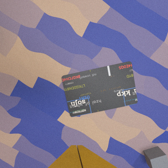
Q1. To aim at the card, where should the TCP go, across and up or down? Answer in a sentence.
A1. Correction is 3.5 centimetres to the right and 2.6 centimetres up.

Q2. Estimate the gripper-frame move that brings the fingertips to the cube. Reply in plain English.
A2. 10.1 centimetres to the right, 5.3 centimetres down and 6.7 centimetres forward in the hand's frame.

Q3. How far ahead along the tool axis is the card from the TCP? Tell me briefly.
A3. 8.8 centimetres more.

